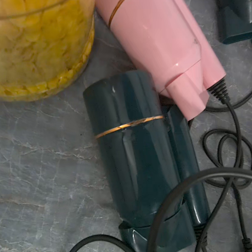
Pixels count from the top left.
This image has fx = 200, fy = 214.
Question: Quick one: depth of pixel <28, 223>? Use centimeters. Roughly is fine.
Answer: 19 centimeters.

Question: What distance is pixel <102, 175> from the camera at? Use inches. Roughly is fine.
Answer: 8 inches.

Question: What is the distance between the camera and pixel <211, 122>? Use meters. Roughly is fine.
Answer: 0.26 meters.

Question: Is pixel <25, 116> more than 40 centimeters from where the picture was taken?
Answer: No.

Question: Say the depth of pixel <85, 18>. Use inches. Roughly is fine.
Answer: 6 inches.

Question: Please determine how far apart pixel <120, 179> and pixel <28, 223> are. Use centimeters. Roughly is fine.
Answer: 10 centimeters.

